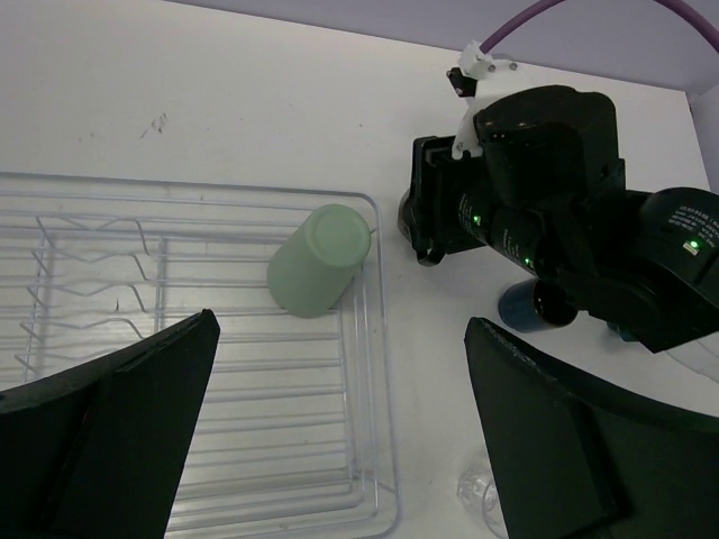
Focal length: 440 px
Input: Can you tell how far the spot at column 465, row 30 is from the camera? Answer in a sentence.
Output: From where the picture was taken, the spot at column 465, row 30 is about 621 mm away.
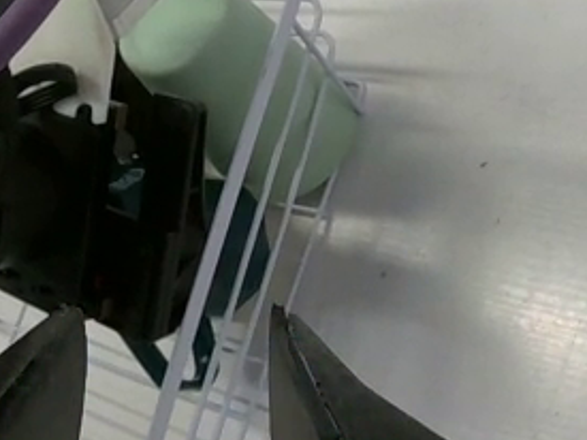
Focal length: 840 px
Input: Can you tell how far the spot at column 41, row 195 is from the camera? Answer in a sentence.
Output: From where the picture was taken, the spot at column 41, row 195 is about 299 mm away.
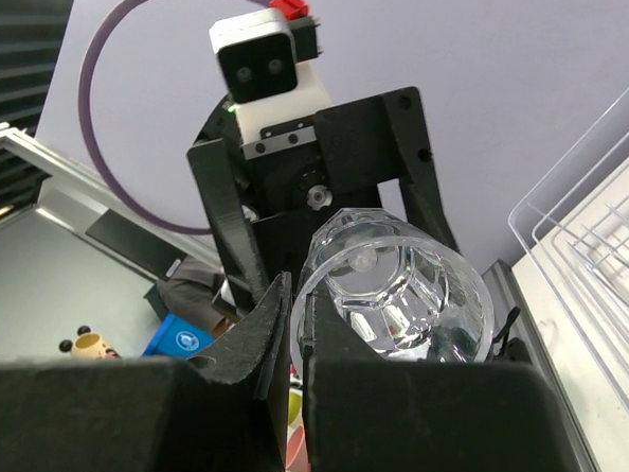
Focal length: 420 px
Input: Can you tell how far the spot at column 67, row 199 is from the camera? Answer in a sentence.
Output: From where the picture was taken, the spot at column 67, row 199 is about 3086 mm away.
